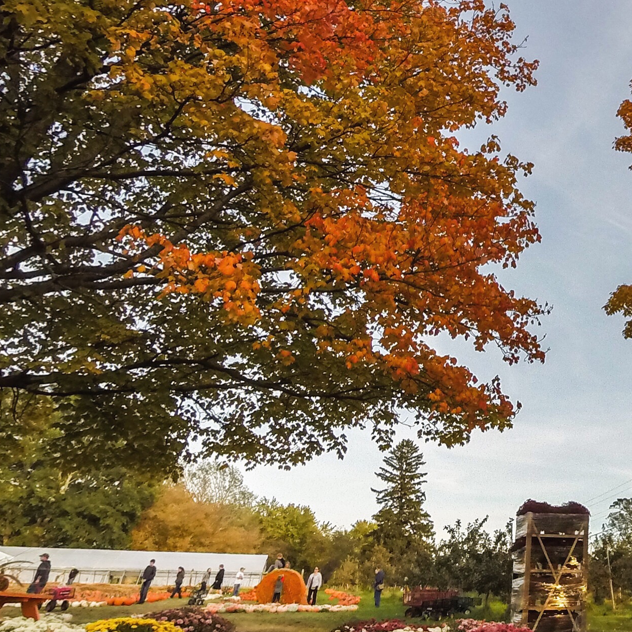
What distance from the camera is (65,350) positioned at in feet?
30.5

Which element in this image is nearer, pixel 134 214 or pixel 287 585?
pixel 134 214

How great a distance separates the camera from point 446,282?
862cm

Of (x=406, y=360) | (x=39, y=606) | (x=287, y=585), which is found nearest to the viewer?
(x=406, y=360)

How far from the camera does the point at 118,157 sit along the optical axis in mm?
9261

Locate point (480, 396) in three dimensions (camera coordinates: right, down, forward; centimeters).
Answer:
(227, 109, 905)

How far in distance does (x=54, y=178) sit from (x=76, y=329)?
201cm

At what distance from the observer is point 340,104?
8.08 m

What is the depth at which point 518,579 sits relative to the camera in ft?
56.9

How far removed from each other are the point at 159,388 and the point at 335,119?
4.64 metres

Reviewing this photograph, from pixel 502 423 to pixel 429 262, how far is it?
2.83 metres

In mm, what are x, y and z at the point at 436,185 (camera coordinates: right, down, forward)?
(1679, -1792, 8997)

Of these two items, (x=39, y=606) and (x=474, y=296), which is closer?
(x=474, y=296)

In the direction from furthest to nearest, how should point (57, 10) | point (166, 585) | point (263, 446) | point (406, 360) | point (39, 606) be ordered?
point (166, 585) → point (39, 606) → point (263, 446) → point (406, 360) → point (57, 10)

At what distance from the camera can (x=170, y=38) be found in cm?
800

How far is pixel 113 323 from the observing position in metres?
9.35

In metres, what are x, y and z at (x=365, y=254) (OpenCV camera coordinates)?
(0.62, -0.75, 8.03)

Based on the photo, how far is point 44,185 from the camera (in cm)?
913

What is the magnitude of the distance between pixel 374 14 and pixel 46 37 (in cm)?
446

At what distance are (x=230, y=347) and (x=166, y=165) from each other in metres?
2.75

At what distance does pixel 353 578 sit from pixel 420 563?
18486mm

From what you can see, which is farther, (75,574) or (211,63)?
(75,574)

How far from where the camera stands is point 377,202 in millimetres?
9336
